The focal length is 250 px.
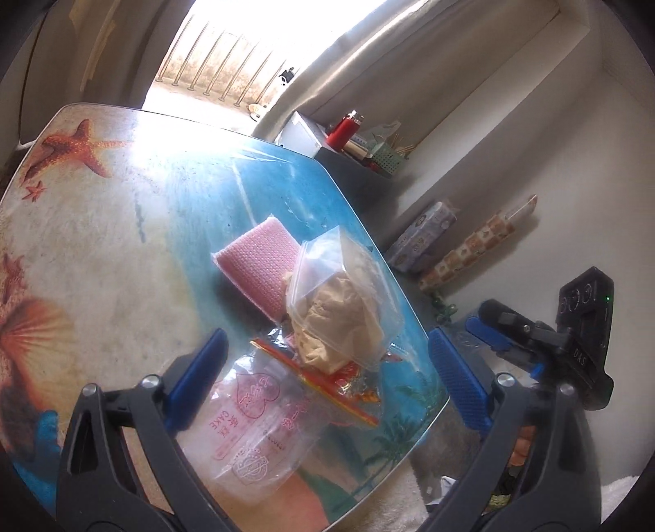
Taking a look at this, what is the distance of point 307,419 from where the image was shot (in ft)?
0.539

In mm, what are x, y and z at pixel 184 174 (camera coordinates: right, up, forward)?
(-187, 111, 272)

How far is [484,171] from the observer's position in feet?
4.436

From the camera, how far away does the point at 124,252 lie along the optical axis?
0.168 metres

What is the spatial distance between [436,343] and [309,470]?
163 mm

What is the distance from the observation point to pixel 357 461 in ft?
0.608

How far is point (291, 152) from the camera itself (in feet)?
1.696

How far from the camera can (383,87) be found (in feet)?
3.483

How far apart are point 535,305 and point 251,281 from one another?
185.8 centimetres

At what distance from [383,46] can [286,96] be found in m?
0.535

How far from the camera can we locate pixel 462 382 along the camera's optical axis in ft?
0.245

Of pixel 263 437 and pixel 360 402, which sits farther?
pixel 360 402

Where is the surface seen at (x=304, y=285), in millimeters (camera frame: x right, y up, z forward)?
(-21, -20, 205)

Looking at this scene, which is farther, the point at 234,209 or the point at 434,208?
the point at 434,208

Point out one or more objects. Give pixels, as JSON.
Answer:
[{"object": "clear cake bag", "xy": [250, 434]}]

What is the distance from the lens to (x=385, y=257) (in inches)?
63.06

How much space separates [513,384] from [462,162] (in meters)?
1.462

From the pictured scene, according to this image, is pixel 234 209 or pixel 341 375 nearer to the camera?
pixel 341 375
